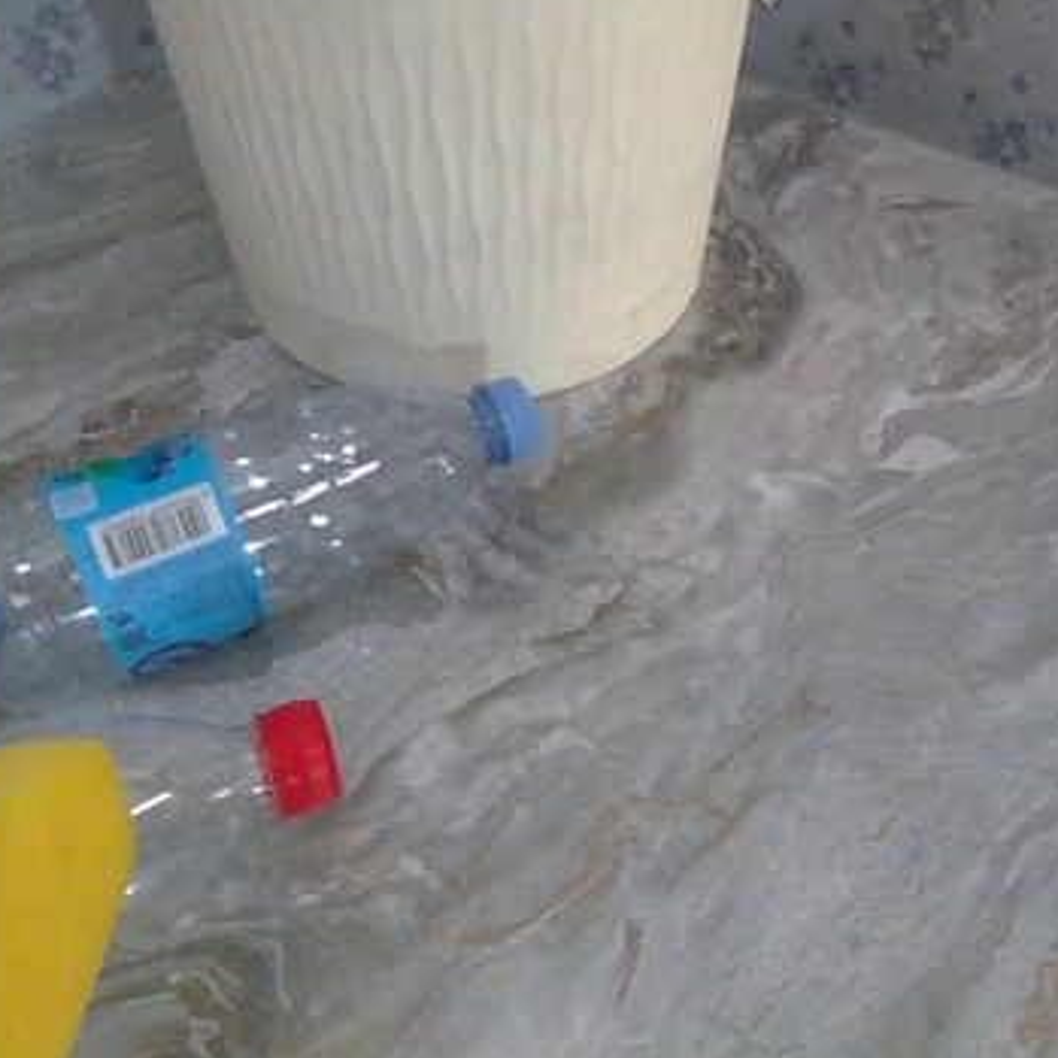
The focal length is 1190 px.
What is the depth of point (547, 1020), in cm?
33.3
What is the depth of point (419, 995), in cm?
33.5
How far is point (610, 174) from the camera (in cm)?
44.0
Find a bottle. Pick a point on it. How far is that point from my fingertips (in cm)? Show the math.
Where the fingertips would meet: pixel (716, 809), depth ≈ 9.3 cm
Bottle: pixel (116, 571), depth ≈ 35.9 cm
Ahead = object depth - fingertip depth = 35.9 - 9.3 = 26.6 cm
Right of the fingertips ≈ -17.9 cm
Down from the fingertips ≈ 2.8 cm
Distance = √(ahead² + right² + down²) = √(26.6² + (-17.9)² + 2.8²) = 32.2 cm
